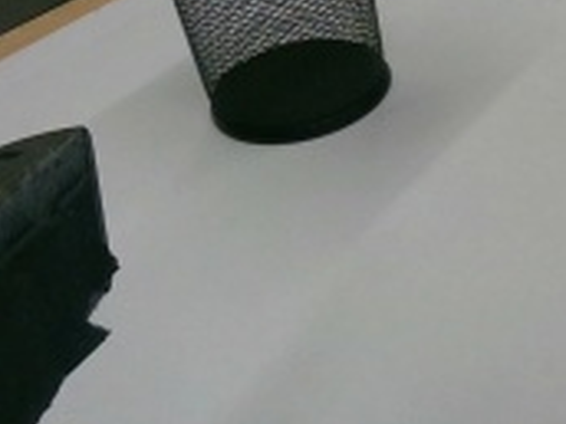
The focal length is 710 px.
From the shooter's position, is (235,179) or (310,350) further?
(235,179)

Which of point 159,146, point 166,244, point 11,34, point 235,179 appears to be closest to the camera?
point 166,244

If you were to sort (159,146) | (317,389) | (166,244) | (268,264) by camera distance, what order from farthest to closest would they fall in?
(159,146)
(166,244)
(268,264)
(317,389)

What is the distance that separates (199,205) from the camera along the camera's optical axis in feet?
0.904

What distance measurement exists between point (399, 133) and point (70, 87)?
0.194 metres

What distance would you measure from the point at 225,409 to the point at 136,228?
98 millimetres

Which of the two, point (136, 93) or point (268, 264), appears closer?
point (268, 264)

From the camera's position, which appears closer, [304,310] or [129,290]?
[304,310]

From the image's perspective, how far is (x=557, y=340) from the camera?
185mm

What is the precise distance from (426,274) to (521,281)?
0.029 metres

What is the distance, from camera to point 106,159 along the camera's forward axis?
1.049 feet

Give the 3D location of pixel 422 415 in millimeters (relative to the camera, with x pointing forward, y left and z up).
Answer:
(178, -35, -51)

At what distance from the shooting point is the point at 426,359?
0.191 m

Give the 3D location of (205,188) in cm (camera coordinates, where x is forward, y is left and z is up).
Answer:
(28.3, 2.9, 0.9)

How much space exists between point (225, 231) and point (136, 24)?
23.1cm

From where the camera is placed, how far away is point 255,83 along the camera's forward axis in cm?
28.2

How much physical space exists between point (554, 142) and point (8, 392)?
0.219 meters

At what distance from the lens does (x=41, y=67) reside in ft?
1.386

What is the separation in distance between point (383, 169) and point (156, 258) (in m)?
0.088

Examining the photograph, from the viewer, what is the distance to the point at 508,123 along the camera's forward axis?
270 mm

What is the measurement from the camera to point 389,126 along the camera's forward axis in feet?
0.941

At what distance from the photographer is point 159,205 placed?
28.2 cm

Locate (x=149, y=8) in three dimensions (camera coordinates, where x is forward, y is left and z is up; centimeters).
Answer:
(46.3, 8.3, 13.0)
